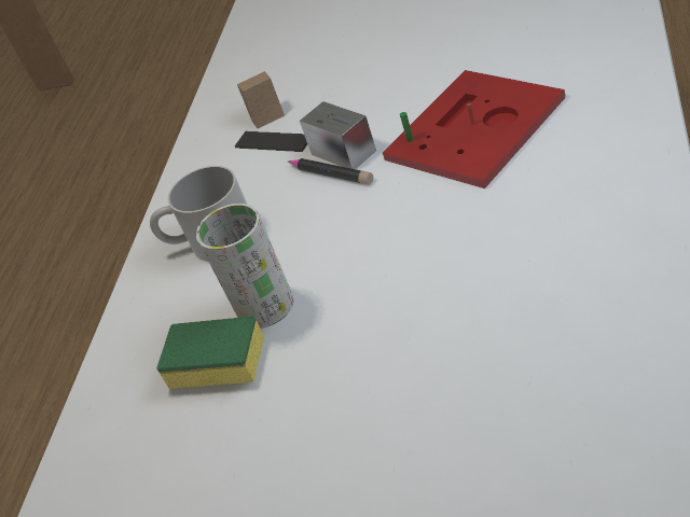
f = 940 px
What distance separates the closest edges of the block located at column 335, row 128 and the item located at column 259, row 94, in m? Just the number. 0.101
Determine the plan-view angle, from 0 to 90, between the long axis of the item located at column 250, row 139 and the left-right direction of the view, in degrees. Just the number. 24
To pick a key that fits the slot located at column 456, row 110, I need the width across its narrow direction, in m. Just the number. 0.018
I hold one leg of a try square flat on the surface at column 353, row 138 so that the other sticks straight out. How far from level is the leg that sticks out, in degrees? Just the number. 0
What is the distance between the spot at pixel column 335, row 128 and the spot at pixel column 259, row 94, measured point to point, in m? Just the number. 0.169
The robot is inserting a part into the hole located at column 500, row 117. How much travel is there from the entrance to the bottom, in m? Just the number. 0.009
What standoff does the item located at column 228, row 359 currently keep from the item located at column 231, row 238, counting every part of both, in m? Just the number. 0.012
